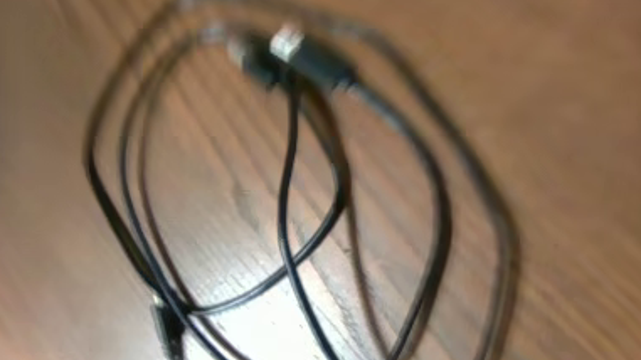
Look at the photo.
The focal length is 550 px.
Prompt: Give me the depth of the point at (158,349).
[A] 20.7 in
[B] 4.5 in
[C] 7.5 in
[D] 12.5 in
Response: [D]

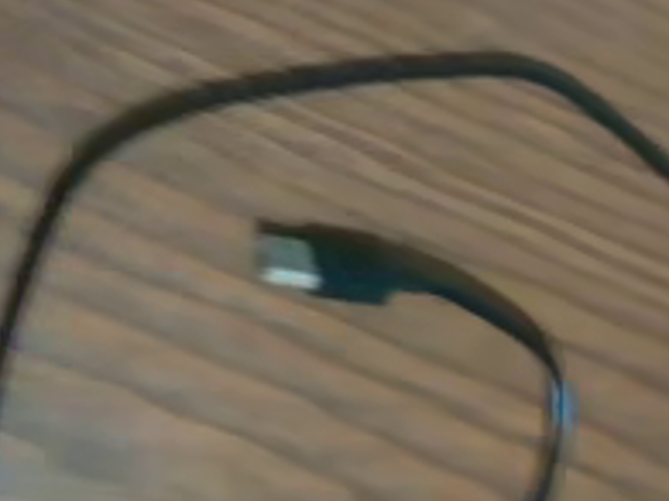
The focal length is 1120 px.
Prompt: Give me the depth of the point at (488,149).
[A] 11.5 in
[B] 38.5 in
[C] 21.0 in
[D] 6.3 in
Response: [A]

